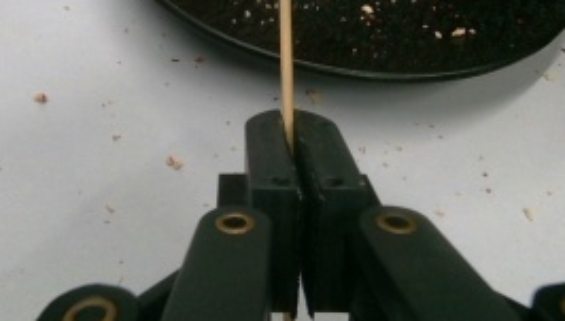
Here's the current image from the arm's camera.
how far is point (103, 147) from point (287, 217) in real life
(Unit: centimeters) Approximately 9 centimeters.
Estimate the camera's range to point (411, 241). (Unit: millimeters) Approximately 69 millimeters.
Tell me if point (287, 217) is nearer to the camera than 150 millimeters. Yes.
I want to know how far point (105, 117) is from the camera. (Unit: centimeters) Approximately 15 centimeters.
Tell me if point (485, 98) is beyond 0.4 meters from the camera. No.
